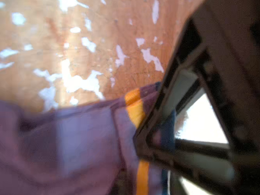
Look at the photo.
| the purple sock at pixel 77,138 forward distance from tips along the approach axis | 14 mm |
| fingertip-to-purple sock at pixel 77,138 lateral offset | 50 mm to the left |
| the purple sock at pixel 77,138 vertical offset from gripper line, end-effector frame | 20 mm up |
